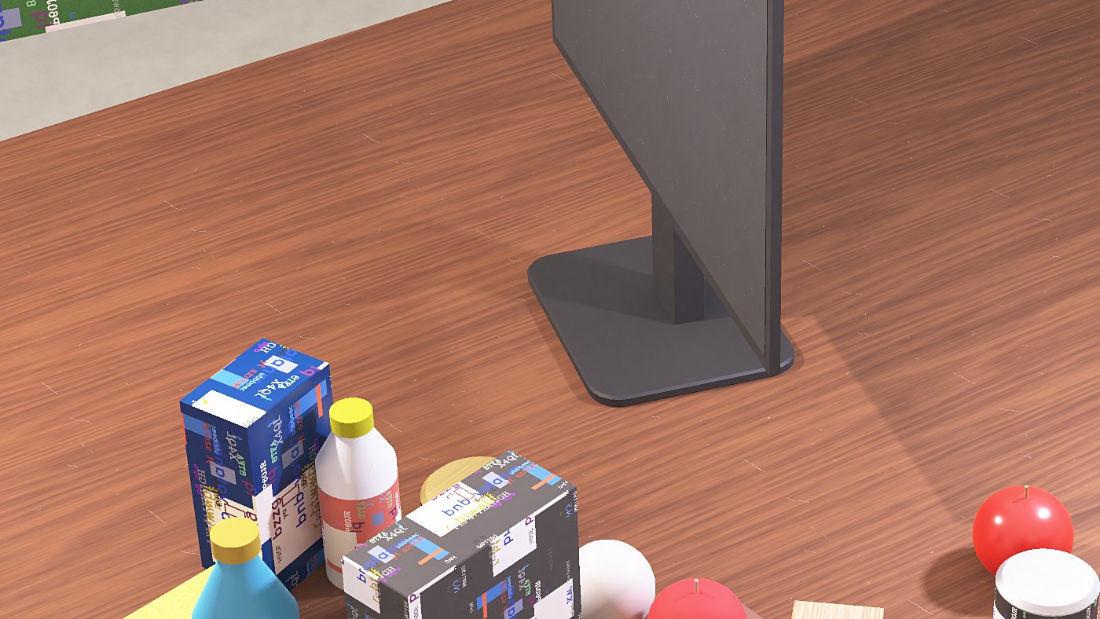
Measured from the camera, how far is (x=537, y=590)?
1727mm

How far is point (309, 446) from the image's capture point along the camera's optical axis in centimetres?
193.0

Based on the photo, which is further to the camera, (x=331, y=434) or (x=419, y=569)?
(x=331, y=434)

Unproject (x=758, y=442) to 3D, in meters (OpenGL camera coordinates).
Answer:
(0.159, -0.101, -2.092)

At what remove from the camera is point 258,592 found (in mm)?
1683

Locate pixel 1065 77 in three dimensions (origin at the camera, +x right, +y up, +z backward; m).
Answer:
(0.477, 0.215, -2.547)

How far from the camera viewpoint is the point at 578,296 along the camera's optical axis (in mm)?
2252

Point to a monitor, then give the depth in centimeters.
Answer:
(706, 199), 202.0 centimeters

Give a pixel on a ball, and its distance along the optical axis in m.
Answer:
[614,581], 1.870 m

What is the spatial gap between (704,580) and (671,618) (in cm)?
4.0

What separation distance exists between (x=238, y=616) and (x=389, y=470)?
0.261 meters

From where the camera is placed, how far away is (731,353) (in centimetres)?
217.5

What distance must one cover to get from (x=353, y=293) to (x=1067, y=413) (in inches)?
23.42

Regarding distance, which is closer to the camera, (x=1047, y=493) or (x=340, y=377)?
(x=1047, y=493)

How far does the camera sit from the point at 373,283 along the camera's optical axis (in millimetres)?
2299

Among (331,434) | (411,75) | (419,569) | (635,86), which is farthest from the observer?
(411,75)

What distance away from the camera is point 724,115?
1937 mm

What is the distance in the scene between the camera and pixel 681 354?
2.177 metres

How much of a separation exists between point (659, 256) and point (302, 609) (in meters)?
0.456
